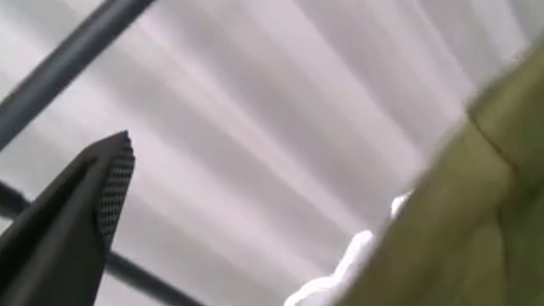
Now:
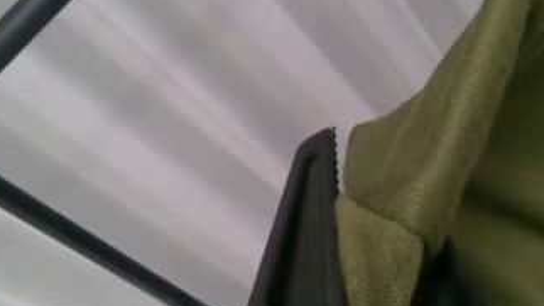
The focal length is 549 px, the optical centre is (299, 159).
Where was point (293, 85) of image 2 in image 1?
[302, 77]
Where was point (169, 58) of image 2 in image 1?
[181, 49]
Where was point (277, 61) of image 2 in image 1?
[288, 53]
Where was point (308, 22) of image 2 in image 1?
[319, 15]
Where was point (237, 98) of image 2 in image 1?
[246, 89]
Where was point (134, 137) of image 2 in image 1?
[143, 127]
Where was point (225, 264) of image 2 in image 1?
[228, 249]
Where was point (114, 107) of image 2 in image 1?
[124, 97]
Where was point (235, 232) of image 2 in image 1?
[239, 218]
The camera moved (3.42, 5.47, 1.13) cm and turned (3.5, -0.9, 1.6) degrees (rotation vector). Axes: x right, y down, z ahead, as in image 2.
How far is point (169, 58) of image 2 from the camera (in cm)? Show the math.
In image 1: (181, 49)
Lens distortion: small
Without the rotation = (181, 49) rotated by (-3.5, 0.9, -1.6) degrees = (189, 87)
Disparity in y = 87 − 58 = 29 px
Pixels from centre = 87 − 159 = -72 px
Depth = (focal length × move down − pixels from centre × move ahead) / disparity = (549 × 5.47 − (-72) × 1.13) / 29 = (3003.03 − (-81.36)) / 29 = 3084.39 / 29 = 106.4 cm
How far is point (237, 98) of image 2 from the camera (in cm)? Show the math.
In image 1: (246, 89)
Lens distortion: small
Without the rotation = (246, 89) rotated by (-3.5, 0.9, -1.6) degrees = (254, 124)
Disparity in y = 124 − 98 = 26 px
Pixels from centre = 124 − 159 = -35 px
Depth = (focal length × move down − pixels from centre × move ahead) / disparity = (549 × 5.47 − (-35) × 1.13) / 26 = (3003.03 − (-39.55)) / 26 = 3042.58 / 26 = 117.0 cm
